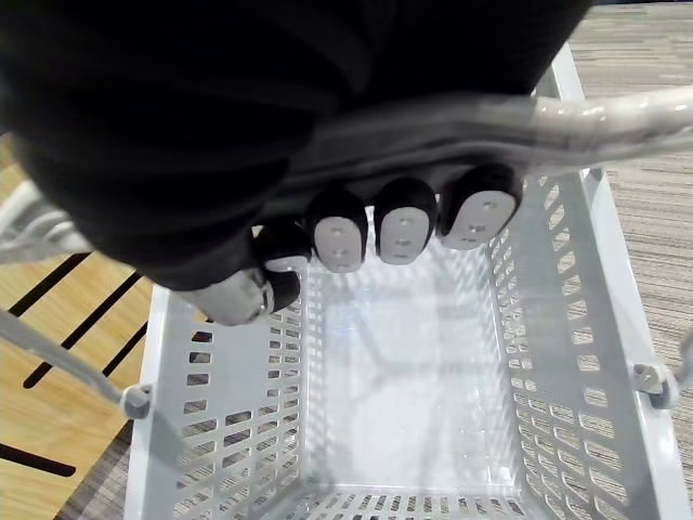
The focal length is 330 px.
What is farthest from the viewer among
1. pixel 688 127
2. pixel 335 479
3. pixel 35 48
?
pixel 335 479

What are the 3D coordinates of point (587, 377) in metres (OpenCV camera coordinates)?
(0.124, 0.052, 0.162)

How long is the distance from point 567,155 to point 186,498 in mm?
243

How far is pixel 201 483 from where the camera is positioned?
20.5 cm

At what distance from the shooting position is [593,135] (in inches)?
2.66

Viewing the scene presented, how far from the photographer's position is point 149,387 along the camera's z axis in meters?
0.179

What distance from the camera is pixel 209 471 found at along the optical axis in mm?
213

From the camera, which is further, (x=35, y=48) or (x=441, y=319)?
(x=441, y=319)

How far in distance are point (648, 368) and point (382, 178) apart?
0.130 meters

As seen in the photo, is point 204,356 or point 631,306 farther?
point 204,356

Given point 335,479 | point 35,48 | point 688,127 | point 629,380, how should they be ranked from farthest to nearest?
point 335,479, point 629,380, point 688,127, point 35,48

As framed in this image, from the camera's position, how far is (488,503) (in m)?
0.278

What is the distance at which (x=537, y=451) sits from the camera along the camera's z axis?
25.8 centimetres

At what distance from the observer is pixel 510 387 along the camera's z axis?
0.318m

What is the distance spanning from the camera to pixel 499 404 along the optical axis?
316mm

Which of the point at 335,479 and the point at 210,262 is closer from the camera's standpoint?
the point at 210,262

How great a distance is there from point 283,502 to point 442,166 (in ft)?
1.000

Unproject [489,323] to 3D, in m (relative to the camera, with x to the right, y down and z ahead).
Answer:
(0.158, 0.053, 0.340)

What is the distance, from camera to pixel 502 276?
1.051 ft

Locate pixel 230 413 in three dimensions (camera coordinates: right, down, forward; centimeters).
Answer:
(-7.9, 10.3, 23.9)

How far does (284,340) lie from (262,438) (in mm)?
89

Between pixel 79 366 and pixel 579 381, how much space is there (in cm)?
25.6

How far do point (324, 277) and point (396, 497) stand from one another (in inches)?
8.84
